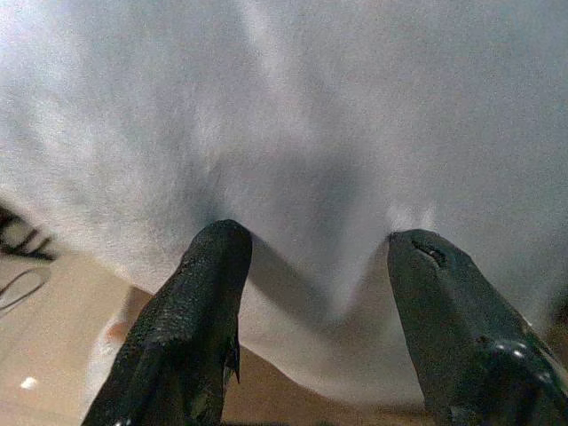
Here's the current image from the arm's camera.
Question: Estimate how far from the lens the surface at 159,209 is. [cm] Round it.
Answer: about 10 centimetres

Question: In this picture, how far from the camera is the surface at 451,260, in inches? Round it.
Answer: about 3 inches

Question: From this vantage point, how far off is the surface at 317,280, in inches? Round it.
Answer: about 5 inches

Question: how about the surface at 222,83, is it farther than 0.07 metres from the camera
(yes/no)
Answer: yes

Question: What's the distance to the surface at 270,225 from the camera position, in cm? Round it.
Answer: about 10 centimetres

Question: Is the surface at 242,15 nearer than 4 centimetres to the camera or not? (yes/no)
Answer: no

